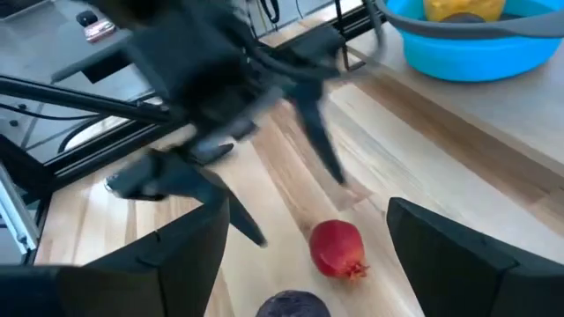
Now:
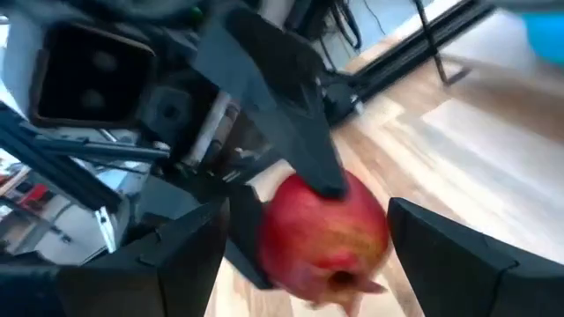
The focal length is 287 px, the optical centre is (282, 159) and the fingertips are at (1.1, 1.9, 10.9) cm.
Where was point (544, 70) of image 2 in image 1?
[410, 74]
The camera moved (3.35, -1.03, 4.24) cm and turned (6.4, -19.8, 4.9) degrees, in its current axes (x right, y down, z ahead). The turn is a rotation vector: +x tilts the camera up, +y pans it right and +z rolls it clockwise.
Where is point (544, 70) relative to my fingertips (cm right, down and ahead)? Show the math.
Same point in image 1: (410, 74)
Lens distortion: small
With the camera's turn undone = (410, 74) rotated by (-6.4, 19.8, -4.9) degrees = (541, 74)
Shift in y = 74 − 70 = 4 px, too small to triangulate
Estimated depth ≈ 23.2 cm
Right of the camera ≈ 21.4 cm
Down from the camera ≈ -7.3 cm
Offset = (right, down, depth) − fingertips = (21.4, -7.3, 23.2) − (1.1, 1.9, 10.9) = (20.3, -9.2, 12.3) cm
Between the fingers? no
